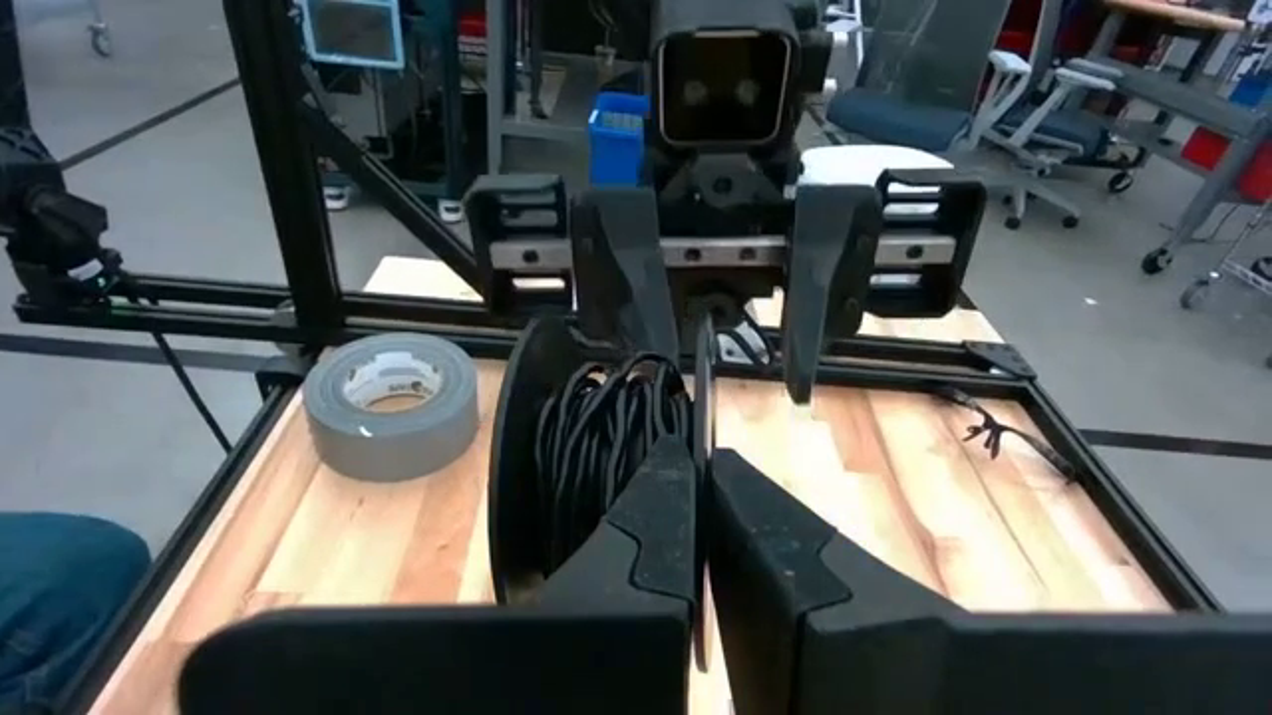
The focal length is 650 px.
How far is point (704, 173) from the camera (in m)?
0.22
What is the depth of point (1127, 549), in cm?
52.9
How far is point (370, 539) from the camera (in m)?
0.46
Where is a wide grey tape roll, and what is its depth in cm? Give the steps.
Position in the image: (378, 445)
Opposite edges: (308, 411), (476, 402)
Span in the image = √((476 - 308)² + (411 - 402)²) = 168 px
True span ≈ 12.5 cm
Distance = focal length × true span / span in the image = 650 × 12.5 / 168 = 48.4 cm
